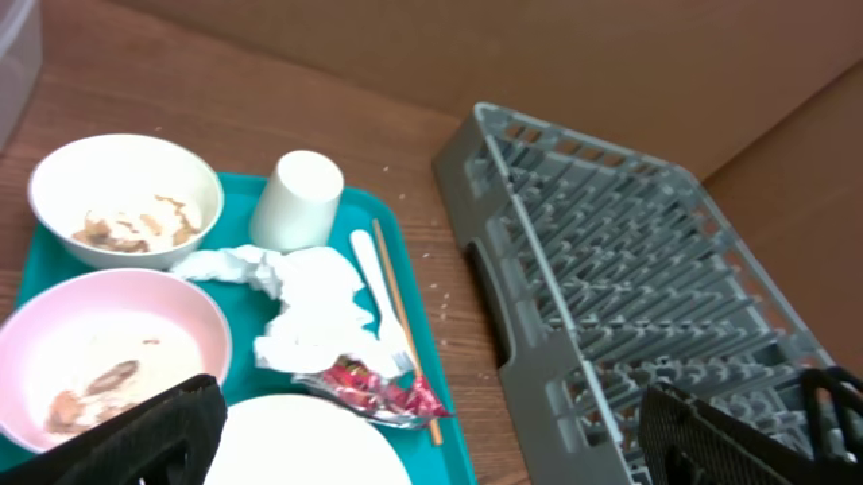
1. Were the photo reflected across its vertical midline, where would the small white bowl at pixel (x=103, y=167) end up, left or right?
right
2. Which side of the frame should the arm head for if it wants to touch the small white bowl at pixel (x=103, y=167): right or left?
left
